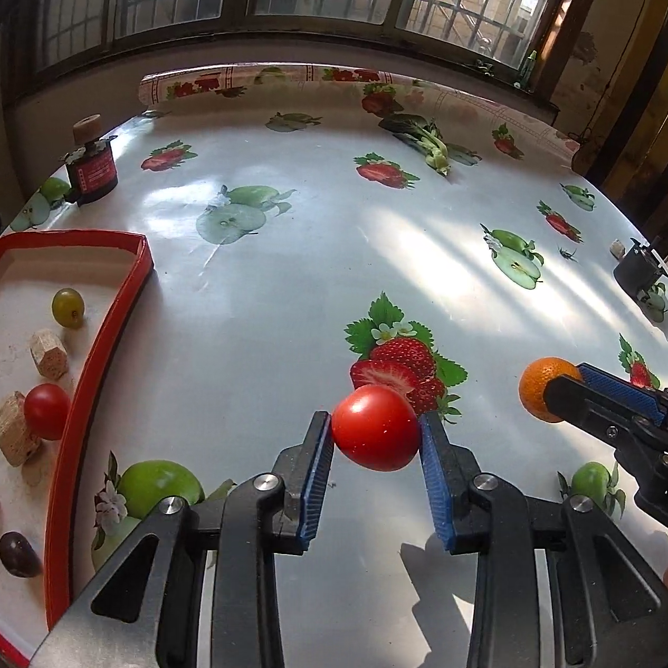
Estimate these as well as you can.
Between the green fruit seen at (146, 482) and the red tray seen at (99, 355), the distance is 72mm.
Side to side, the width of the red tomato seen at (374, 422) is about 33mm.
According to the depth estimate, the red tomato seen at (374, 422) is 109mm from the camera.
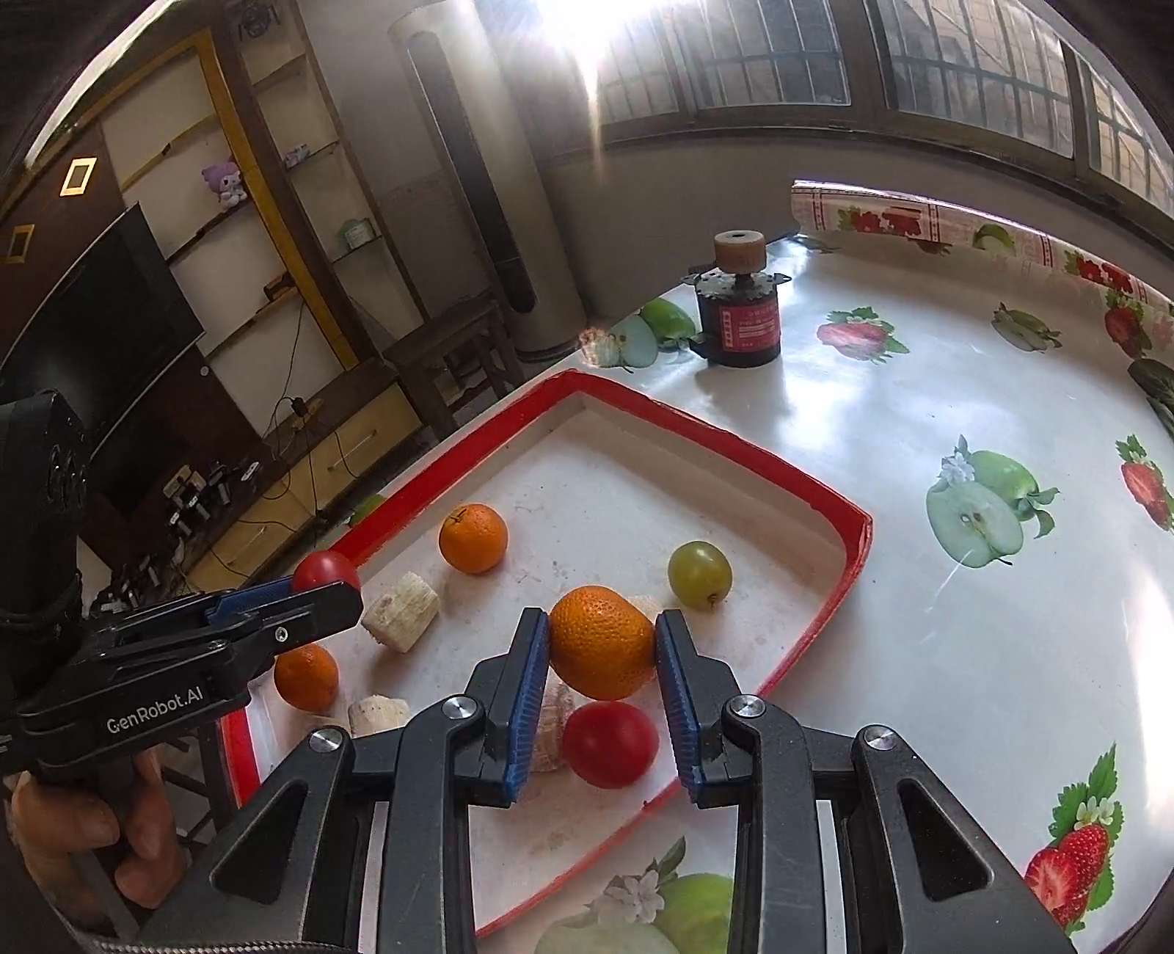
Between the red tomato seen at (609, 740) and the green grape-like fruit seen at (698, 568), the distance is 74mm.
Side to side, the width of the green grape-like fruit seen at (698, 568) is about 24mm.
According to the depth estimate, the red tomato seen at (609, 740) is 132mm from the camera.
